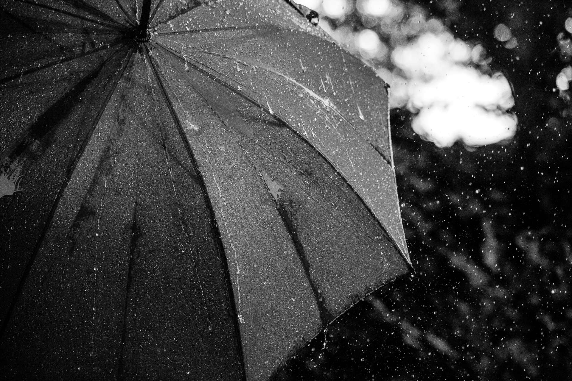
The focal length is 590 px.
**Question:** Could you estimate how far the umbrella rib @ (294, 130) is from the camera, in centimeters? Number only.
**Answer:** 83.3

**Question:** How wide do my fingers need to spread to hold the umbrella rib @ (294, 130), in centimeters? Number only.
**Answer:** 0.3

